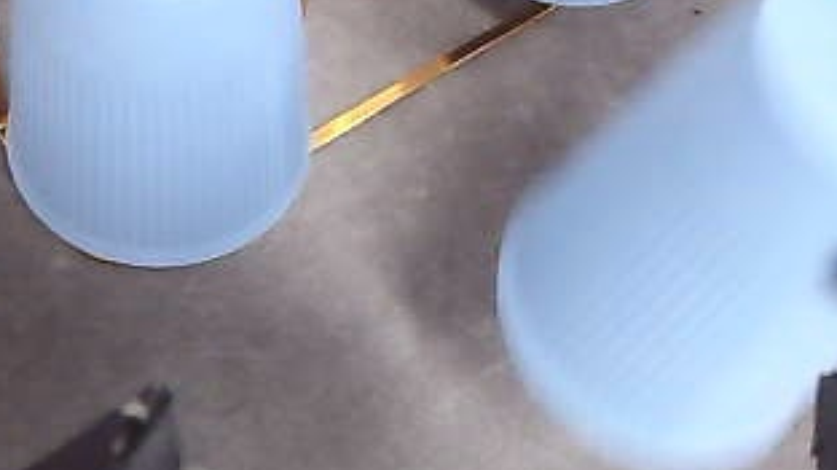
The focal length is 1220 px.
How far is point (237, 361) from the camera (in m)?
0.370
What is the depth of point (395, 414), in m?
0.373
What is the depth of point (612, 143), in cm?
27.2
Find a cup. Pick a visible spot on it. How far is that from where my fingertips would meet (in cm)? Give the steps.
Where the fingertips would meet: at (510, 418), depth ~ 12.3 cm
Cup: at (154, 14), depth ~ 25.9 cm
Forward = object depth - fingertip depth = 25.9 - 12.3 = 13.6 cm
Right of the fingertips ~ -7.5 cm
Down from the fingertips ~ -5.3 cm
Distance = sqrt(forward**2 + right**2 + down**2) = sqrt(13.6**2 + (-7.5)**2 + (-5.3)**2) = 16.4 cm
